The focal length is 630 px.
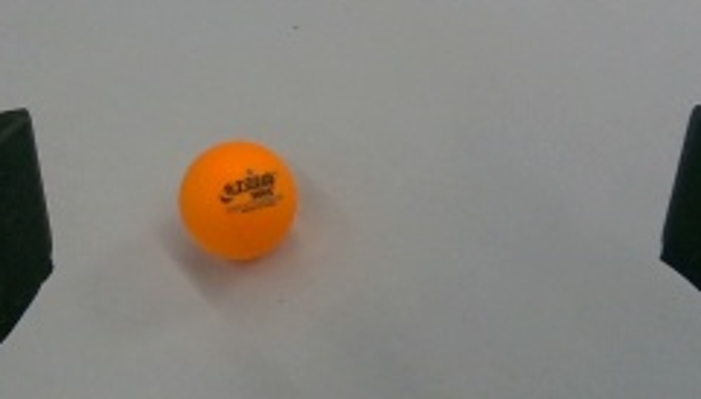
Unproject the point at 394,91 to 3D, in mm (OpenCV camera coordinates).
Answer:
(19, -48, 282)

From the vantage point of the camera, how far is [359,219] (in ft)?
0.78

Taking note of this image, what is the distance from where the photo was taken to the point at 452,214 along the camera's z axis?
0.24 metres

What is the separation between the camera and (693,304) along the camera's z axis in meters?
0.23

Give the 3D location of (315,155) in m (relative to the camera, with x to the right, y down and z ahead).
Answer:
(-0.014, -0.018, 0.256)

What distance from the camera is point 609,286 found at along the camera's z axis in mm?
230

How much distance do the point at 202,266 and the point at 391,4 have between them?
17.5cm

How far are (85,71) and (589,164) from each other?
221mm

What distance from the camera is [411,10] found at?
31.9cm

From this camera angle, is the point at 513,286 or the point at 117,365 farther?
the point at 513,286

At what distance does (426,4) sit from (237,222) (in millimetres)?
182

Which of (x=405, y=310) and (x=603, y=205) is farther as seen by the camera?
(x=603, y=205)

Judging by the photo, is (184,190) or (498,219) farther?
(498,219)

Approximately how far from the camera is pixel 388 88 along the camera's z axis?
0.28 m

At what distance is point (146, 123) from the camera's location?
10.21 inches

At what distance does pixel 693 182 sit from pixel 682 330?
158mm

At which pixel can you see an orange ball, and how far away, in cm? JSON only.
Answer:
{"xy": [237, 199], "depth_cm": 19.7}

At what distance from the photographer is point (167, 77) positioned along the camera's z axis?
0.909 feet
